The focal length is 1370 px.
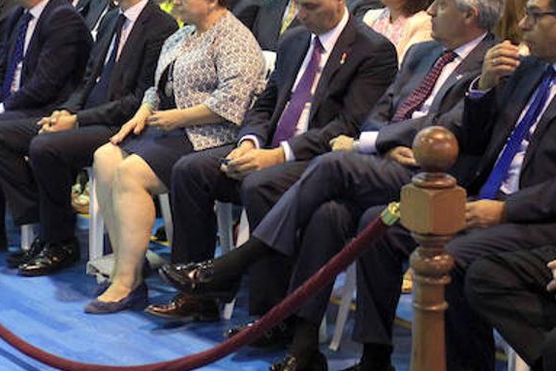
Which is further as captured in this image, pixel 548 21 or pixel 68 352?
pixel 68 352

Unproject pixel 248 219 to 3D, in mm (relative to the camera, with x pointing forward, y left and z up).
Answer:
(4875, 106, -120)

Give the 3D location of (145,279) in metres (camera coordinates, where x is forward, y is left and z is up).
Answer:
(5.62, 0.54, -0.39)

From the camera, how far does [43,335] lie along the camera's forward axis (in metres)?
4.94

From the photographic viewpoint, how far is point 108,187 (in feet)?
17.8

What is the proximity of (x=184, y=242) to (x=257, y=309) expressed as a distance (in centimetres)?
56

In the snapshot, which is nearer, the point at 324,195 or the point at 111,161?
the point at 324,195

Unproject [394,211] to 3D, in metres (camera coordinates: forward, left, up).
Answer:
(3.16, -0.27, -0.06)

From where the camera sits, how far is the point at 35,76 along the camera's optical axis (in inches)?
246

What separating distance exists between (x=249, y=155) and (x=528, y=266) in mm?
1420

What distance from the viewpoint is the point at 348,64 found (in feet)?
16.5

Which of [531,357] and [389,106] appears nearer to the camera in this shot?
[531,357]

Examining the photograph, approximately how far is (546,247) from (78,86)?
308 cm

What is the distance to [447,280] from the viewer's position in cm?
307

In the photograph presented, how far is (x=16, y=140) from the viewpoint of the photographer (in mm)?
5945

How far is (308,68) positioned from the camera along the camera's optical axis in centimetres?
512

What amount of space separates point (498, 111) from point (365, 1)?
2.84 meters

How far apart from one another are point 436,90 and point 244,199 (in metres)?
0.77

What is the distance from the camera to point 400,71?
4910 millimetres

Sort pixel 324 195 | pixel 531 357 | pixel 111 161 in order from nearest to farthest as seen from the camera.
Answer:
pixel 531 357 → pixel 324 195 → pixel 111 161

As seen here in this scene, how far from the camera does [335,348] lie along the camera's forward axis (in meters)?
4.85

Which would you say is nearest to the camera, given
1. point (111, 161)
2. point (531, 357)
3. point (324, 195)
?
point (531, 357)

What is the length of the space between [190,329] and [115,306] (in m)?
0.36
